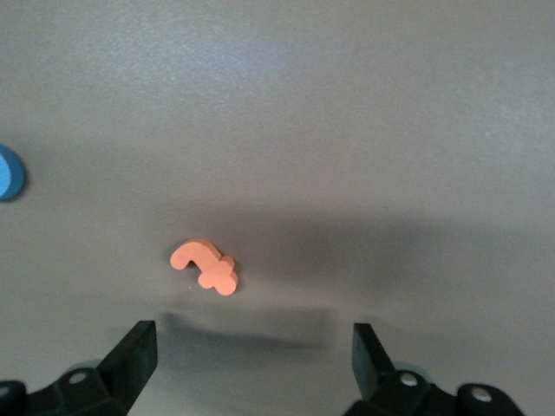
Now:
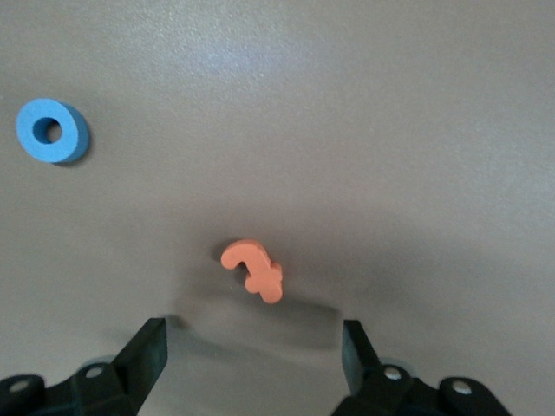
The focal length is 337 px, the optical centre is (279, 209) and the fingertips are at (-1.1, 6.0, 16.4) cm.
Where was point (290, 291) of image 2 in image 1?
[245, 281]
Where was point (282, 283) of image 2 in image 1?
[234, 275]
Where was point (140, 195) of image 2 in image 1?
[84, 216]
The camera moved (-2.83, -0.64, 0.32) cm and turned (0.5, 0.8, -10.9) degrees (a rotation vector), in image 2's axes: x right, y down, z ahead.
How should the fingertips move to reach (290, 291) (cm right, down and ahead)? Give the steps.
Match in image 1: (245, 281)
Lens distortion: small
Corrected for the turn = (245, 281) rotated by (-0.5, -0.8, 10.9) degrees = (227, 276)
Parallax in x = 227 - 290 = -63 px
Pixels from centre = 227 - 279 = -52 px
Depth = (focal length * move right - pixels from centre * move ahead) / parallax = (337 * (-2.83) - (-52) * 0.32) / (-63) = (-953.71 - (-16.64)) / (-63) = -937.07 / (-63) = 14.9 cm
Right of the camera = (x - centre x) * depth / focal length = (290 - 279) * 14.9 / 337 = 0.5 cm
Down from the camera = (y - centre y) * depth / focal length = (291 - 209) * 14.9 / 337 = 3.6 cm
From the fingertips = (right, down, depth) - fingertips = (0.5, 3.6, 14.9) - (-1.1, 6.0, 16.4) = (1.6, -2.4, -1.5) cm
Between the fingers? no
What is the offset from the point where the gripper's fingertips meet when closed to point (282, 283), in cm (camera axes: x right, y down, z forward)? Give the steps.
Match in image 1: (234, 275)
Lens distortion: small
Corrected for the turn = (234, 275) rotated by (-0.5, -0.8, 10.9) degrees = (217, 268)
Parallax in x = 217 - 282 = -65 px
Pixels from centre = 217 - 279 = -62 px
Depth = (focal length * move right - pixels from centre * move ahead) / parallax = (337 * (-2.83) - (-62) * 0.32) / (-65) = (-953.71 - (-19.84)) / (-65) = -933.87 / (-65) = 14.4 cm
Right of the camera = (x - centre x) * depth / focal length = (282 - 279) * 14.4 / 337 = 0.1 cm
Down from the camera = (y - centre y) * depth / focal length = (283 - 209) * 14.4 / 337 = 3.2 cm
From the fingertips = (right, down, depth) - fingertips = (0.1, 3.2, 14.4) - (-1.1, 6.0, 16.4) = (1.2, -2.8, -2.0) cm
Between the fingers? no
